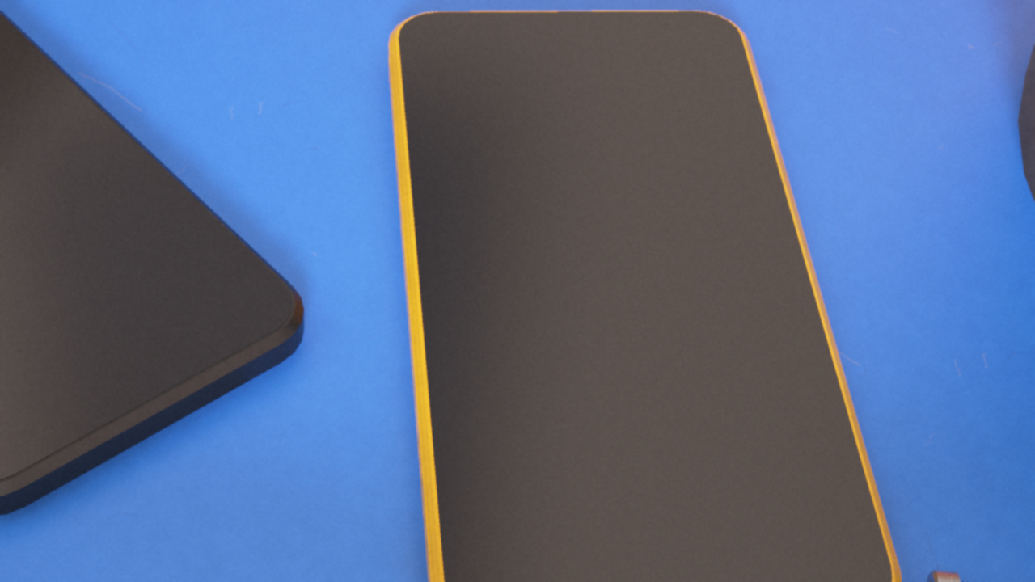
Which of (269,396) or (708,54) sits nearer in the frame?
(269,396)

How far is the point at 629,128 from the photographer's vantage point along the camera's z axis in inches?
15.12

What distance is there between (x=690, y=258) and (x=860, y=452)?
2.07 inches

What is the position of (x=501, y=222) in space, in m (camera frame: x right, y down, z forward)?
(-0.003, -0.013, 0.362)

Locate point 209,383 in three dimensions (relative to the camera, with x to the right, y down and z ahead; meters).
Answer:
(-0.053, 0.016, 0.331)

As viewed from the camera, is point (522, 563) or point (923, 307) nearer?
point (522, 563)

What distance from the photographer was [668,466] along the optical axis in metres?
0.324

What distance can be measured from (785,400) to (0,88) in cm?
16.7

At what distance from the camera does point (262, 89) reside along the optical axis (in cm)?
39.7

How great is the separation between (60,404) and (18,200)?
0.171ft

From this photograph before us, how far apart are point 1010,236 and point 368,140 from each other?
13.1 centimetres

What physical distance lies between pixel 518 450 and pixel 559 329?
3.0 centimetres

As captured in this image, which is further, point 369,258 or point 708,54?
point 708,54

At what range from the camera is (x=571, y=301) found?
34.9 centimetres

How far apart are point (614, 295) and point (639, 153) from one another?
4.0 cm

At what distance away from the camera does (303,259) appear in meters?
0.363

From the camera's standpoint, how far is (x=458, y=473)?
12.57 inches

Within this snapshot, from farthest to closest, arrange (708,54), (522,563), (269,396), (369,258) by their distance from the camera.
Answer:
(708,54), (369,258), (269,396), (522,563)

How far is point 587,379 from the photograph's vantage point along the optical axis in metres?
0.336

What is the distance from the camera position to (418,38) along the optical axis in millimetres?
399

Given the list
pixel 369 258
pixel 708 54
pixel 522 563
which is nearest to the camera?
pixel 522 563

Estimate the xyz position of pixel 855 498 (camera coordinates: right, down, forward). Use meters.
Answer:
(0.057, 0.035, 0.322)

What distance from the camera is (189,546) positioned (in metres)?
0.315
